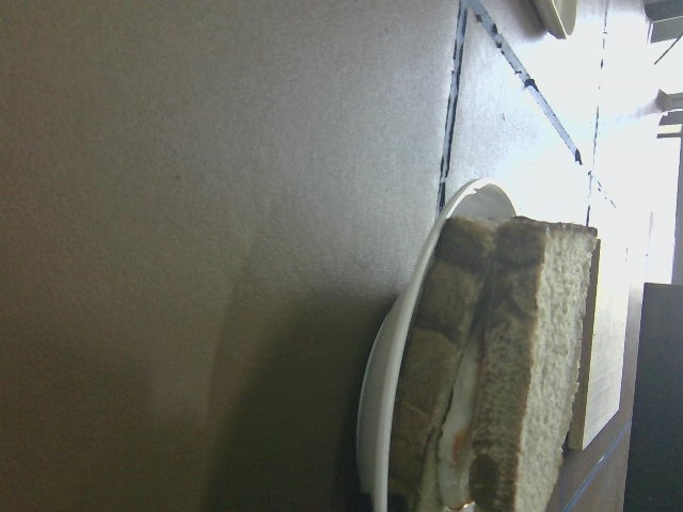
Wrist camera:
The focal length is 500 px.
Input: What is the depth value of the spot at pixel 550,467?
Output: 20.4 cm
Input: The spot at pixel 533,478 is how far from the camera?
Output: 18.2 cm
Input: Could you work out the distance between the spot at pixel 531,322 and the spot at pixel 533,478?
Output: 6.2 cm
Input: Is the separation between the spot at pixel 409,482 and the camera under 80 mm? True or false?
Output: False
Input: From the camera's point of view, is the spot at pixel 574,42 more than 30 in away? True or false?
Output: False
